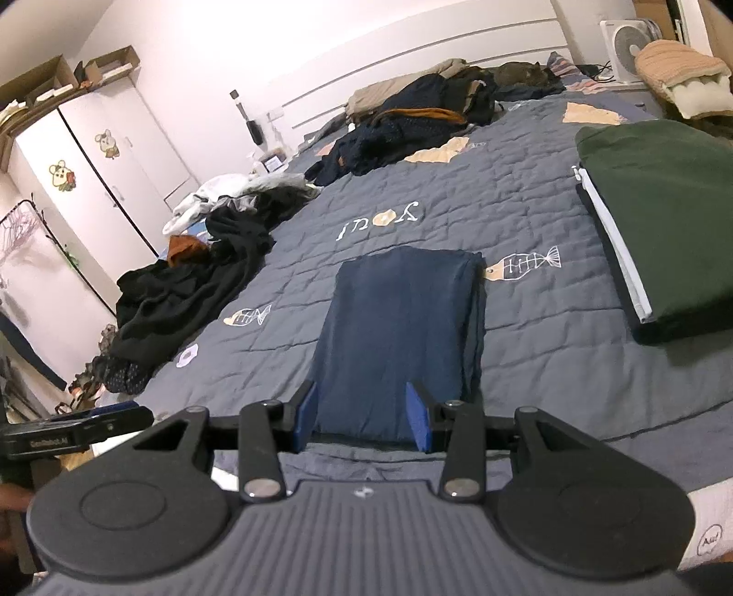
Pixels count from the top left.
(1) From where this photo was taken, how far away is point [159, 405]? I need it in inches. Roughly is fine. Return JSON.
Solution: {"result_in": 25}
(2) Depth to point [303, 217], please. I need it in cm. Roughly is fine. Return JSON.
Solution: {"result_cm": 99}
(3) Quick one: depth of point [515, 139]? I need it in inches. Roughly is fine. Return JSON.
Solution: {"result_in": 32}
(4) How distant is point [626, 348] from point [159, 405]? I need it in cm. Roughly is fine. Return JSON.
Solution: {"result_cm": 84}
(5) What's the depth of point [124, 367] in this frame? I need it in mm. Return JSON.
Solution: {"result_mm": 701}
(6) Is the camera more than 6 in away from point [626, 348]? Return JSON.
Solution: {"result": true}
